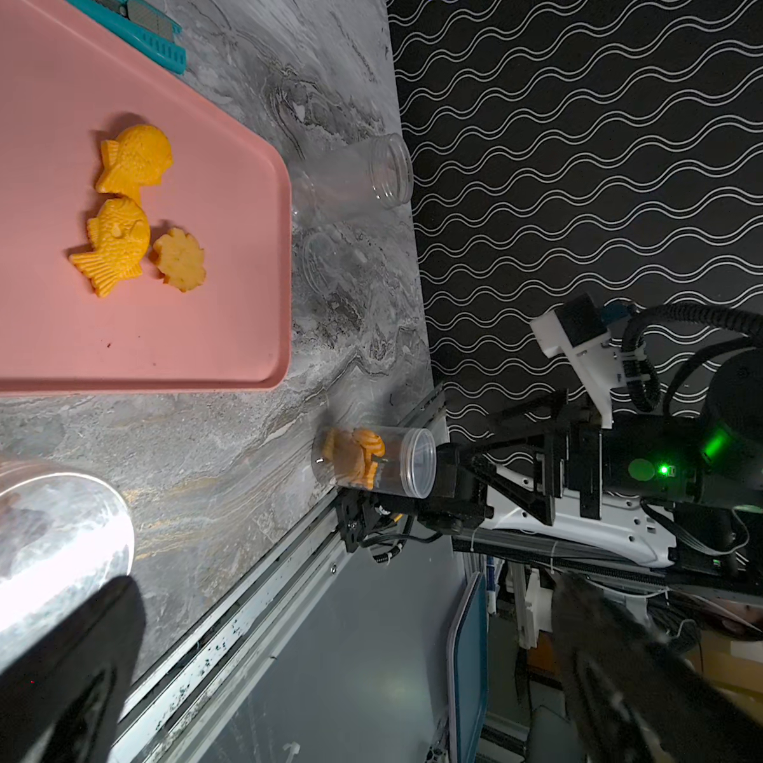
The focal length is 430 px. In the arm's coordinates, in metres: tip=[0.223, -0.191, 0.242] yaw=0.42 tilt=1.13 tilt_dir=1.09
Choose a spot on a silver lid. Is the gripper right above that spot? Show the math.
Silver lid: pixel (26, 538)
Spot straight below the gripper: (350, 602)
Offset right in the image ≈ -0.020 m
Offset up in the image ≈ 0.004 m
Image right, in the arm's axes = (cos(yaw), sin(yaw)) = (cos(0.42), sin(0.42)) = (0.913, 0.408)
Image up, in the arm's axes = (-sin(yaw), cos(yaw)) = (-0.408, 0.913)
Move = offset right * image right + offset up * image up = -0.020 * (0.913, 0.408) + 0.004 * (-0.408, 0.913) = (-0.020, -0.005) m
Goal = tip + move = (0.223, -0.191) + (-0.020, -0.005) = (0.203, -0.196) m
Distance to move = sqrt((-0.020)^2 + (-0.005)^2) = 0.021 m
Lined up (within 0.02 m)? 0.021 >= 0.02, so no
